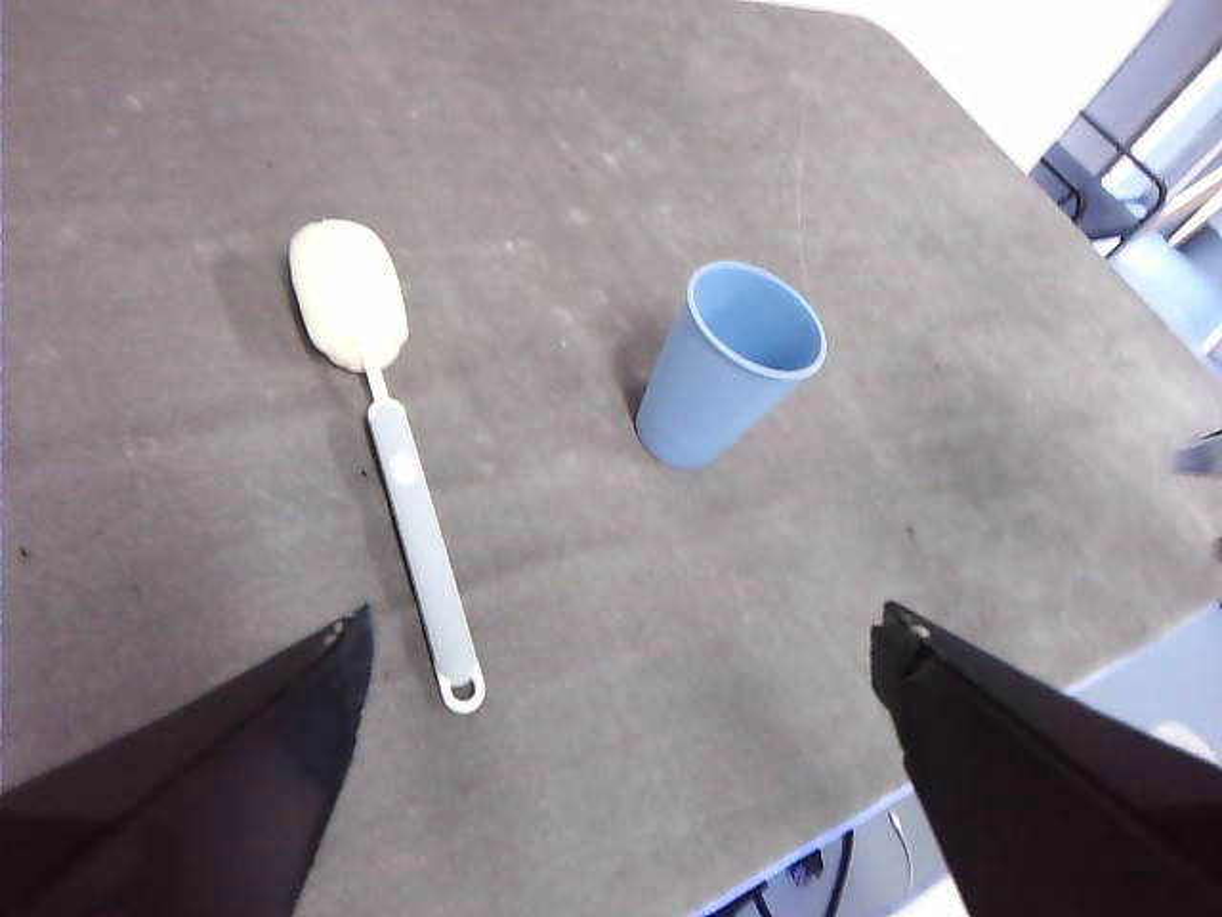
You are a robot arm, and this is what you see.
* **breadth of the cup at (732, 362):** 7.2 cm.
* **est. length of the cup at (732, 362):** 12.3 cm.
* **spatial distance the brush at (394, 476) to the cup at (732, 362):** 17.7 cm.
